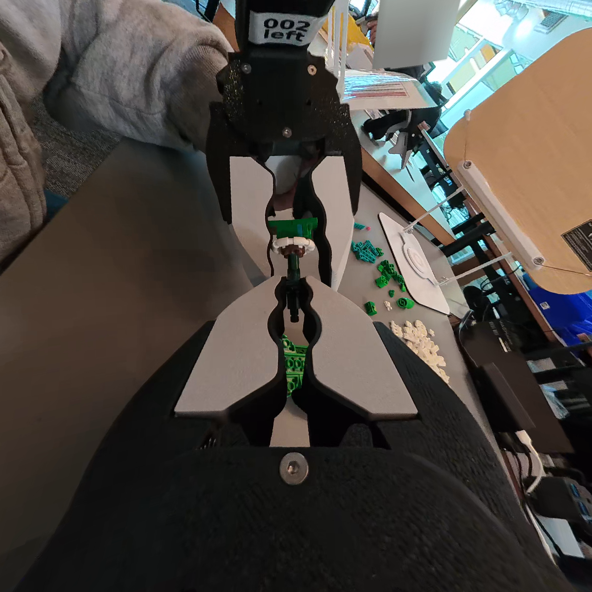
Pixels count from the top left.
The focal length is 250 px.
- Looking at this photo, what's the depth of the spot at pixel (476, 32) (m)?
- ~4.48 m.
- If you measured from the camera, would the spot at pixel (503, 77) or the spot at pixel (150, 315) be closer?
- The spot at pixel (150, 315).
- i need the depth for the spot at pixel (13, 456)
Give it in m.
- ~0.10 m.
